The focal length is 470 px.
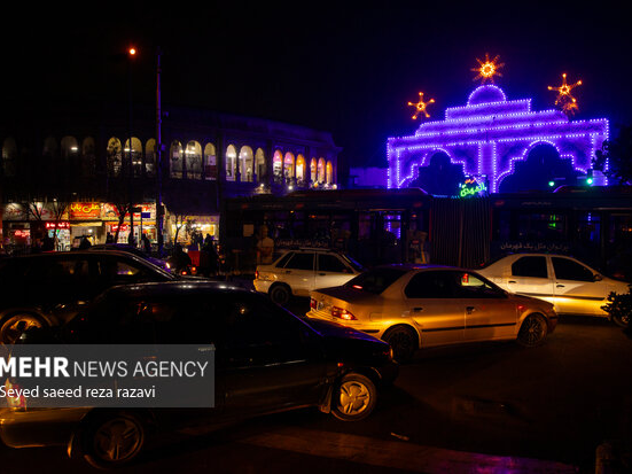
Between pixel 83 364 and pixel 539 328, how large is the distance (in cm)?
761

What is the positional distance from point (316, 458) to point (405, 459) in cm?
85

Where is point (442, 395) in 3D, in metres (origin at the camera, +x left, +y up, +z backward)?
(-1.66, -2.08, -6.13)

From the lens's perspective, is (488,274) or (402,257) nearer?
(488,274)

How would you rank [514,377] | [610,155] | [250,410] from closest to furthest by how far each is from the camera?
[610,155] → [250,410] → [514,377]

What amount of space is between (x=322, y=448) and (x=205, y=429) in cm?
132

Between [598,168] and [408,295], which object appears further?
[408,295]

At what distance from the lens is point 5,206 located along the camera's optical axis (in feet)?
109

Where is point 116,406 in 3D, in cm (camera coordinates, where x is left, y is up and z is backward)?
(179, -152, -419)

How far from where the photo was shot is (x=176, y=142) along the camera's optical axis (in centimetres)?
3567

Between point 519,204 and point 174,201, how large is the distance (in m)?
25.8

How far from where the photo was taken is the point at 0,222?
98.6ft

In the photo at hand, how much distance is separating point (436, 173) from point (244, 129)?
2417 cm

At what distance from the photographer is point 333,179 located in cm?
4478

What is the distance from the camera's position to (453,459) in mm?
4478

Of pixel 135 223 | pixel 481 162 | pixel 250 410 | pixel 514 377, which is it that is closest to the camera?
pixel 250 410

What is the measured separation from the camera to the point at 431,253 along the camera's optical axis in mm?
16975

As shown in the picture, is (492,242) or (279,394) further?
(492,242)

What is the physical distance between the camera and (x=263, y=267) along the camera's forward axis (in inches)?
515

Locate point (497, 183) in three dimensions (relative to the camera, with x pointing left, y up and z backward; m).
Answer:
(-10.82, 3.22, -27.89)

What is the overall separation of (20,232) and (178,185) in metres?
11.5

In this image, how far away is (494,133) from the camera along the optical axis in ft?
89.4

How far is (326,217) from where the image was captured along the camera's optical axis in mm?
18266
